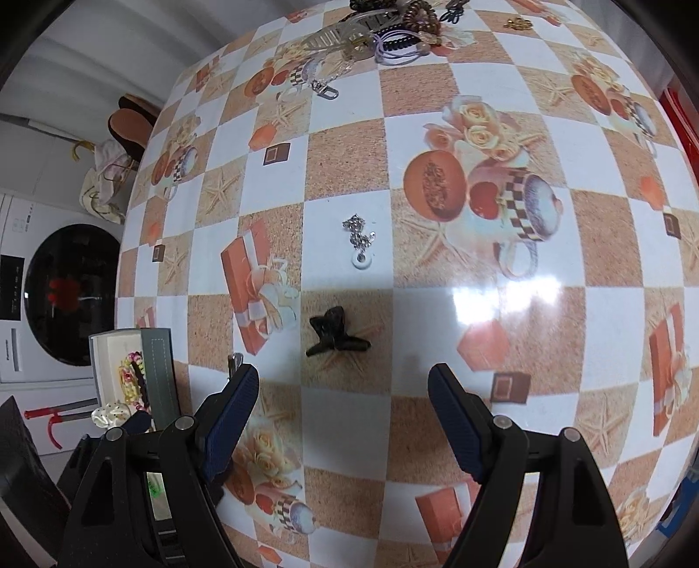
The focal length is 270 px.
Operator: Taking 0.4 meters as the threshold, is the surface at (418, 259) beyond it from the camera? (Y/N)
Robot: N
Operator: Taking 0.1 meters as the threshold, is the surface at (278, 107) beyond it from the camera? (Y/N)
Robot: Y
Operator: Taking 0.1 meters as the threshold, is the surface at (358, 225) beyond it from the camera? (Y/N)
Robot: Y
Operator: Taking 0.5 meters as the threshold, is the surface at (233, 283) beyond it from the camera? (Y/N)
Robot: N
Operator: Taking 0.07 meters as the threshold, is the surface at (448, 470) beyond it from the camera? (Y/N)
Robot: Y
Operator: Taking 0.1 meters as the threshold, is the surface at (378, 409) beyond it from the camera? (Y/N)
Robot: Y
